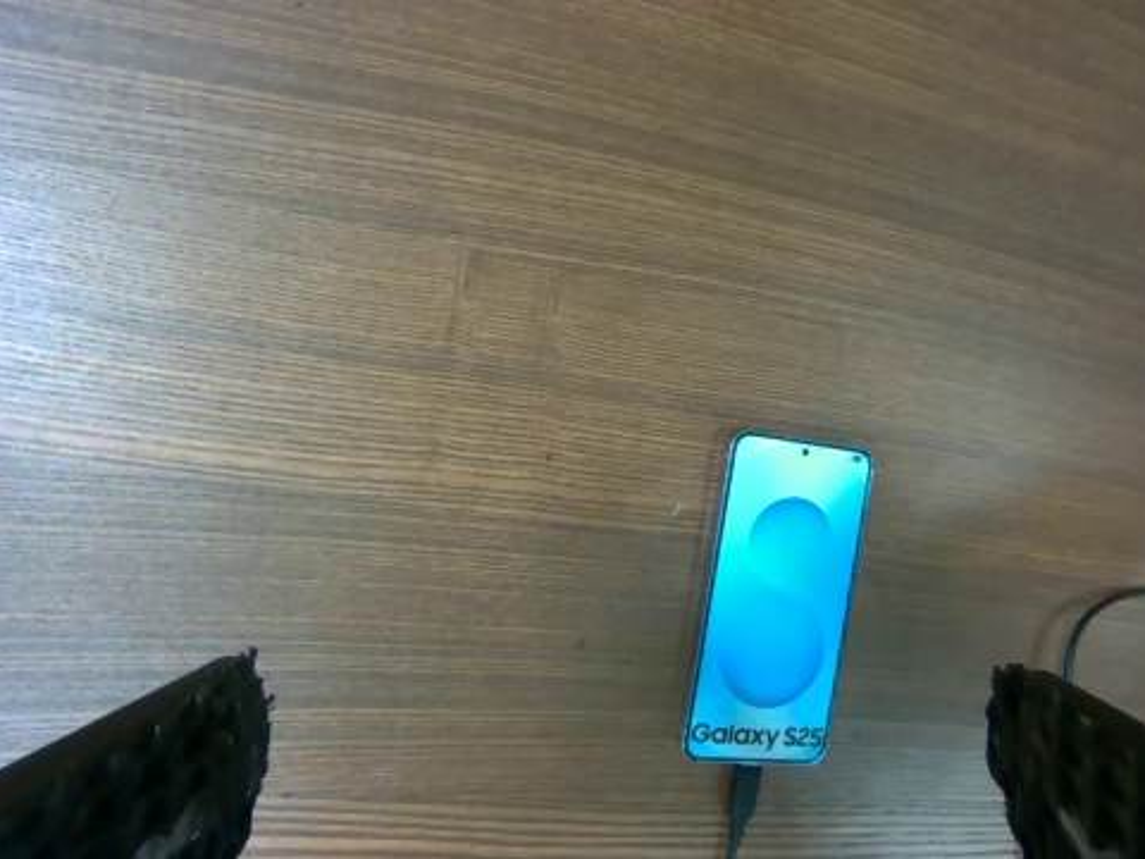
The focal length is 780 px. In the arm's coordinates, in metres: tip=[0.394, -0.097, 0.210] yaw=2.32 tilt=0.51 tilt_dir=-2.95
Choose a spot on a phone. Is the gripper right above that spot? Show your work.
Phone: pixel (797, 480)
Where the gripper would land: (479, 500)
Gap right in the picture ≈ 0.138 m
Gap up in the picture ≈ 0.006 m
Picture right, in the arm's axes = (cos(yaw), sin(yaw)) = (cos(2.32), sin(2.32)) = (-0.681, 0.732)
Picture up, in the arm's axes = (-sin(yaw), cos(yaw)) = (-0.732, -0.681)
Move = gap right × picture right + gap up × picture up = 0.138 × (-0.681, 0.732) + 0.006 × (-0.732, -0.681) = (-0.098, 0.097) m
Goal = tip + move = (0.394, -0.097) + (-0.098, 0.097) = (0.296, 0.000) m
Length of the move = √((-0.098)² + 0.097²) = 0.138 m
Lined up (within 0.02 m)? 0.138 ≥ 0.02, so no
